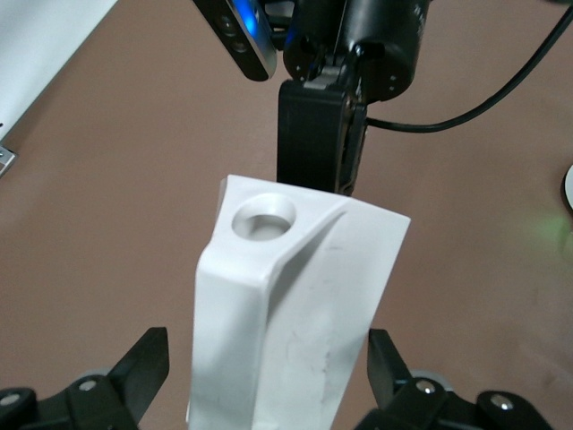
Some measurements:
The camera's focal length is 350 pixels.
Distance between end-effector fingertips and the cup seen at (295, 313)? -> approx. 0.030 m
